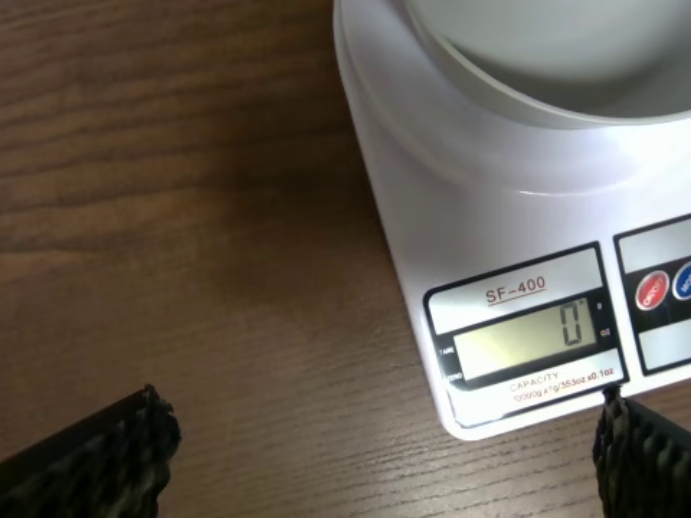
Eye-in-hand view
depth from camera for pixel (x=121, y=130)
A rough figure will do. Roughly 0.20 metres from the viewpoint.
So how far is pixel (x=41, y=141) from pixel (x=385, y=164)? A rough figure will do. ~0.14 metres
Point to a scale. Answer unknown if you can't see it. (x=400, y=216)
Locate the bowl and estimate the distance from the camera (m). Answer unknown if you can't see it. (x=602, y=65), 0.15 metres
